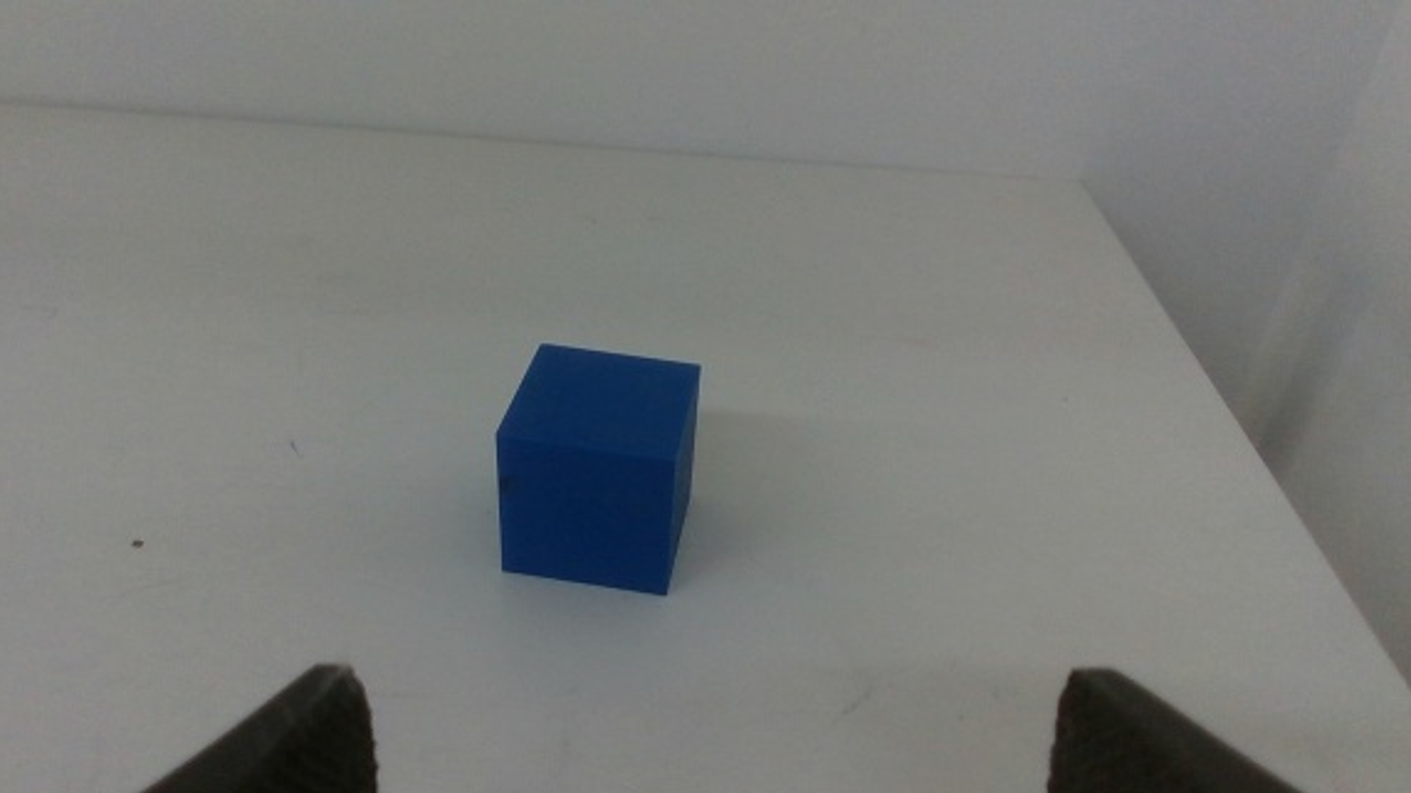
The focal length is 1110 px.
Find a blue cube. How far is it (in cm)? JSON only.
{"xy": [596, 465], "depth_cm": 29.9}
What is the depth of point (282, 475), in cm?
36.2
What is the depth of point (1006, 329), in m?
0.468
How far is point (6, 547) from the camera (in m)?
0.328
